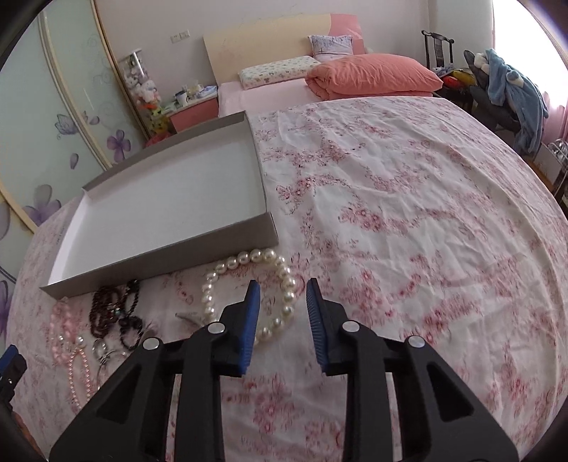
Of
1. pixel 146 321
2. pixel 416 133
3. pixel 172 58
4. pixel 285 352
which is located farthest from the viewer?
pixel 172 58

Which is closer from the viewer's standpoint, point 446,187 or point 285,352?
point 285,352

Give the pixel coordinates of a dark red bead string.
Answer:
[117, 313]

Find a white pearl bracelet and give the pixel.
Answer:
[288, 284]

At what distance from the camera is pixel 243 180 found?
0.709 ft

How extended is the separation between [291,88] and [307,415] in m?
1.55

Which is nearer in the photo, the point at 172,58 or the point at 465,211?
the point at 465,211

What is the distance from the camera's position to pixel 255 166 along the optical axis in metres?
0.22

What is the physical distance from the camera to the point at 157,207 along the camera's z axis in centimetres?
21.9

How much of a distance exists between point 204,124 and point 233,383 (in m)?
0.30

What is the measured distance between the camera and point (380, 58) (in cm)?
82.0

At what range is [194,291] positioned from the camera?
151 millimetres

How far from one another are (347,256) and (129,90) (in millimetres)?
2229

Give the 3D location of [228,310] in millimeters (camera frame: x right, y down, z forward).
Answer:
(-25, 36, 92)

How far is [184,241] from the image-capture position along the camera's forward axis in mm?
135

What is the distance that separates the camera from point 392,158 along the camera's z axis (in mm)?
206

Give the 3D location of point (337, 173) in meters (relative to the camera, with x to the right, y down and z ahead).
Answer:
(0.052, -0.055, 0.203)

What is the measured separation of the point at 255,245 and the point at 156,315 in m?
0.10

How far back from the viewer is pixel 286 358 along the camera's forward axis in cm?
11.4

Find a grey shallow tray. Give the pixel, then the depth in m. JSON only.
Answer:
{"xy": [160, 254], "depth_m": 0.140}
